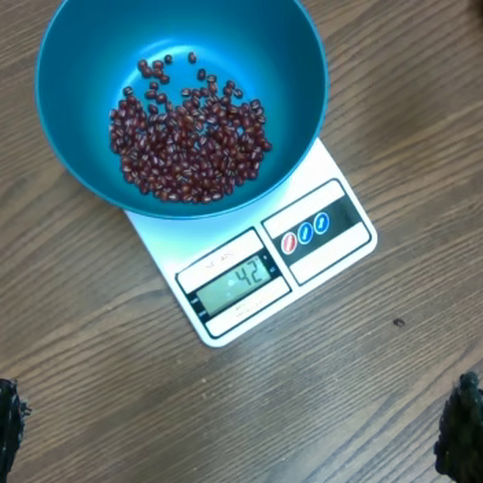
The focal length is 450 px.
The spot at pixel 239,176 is 1.8 in above the table.
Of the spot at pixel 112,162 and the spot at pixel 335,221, the spot at pixel 335,221 is lower.
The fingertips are 9.5 in off the table.
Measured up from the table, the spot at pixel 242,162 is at 1.8 in.
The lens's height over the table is 13.4 in.
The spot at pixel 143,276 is 0.0 in above the table.
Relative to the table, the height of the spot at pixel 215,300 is 0.7 in.
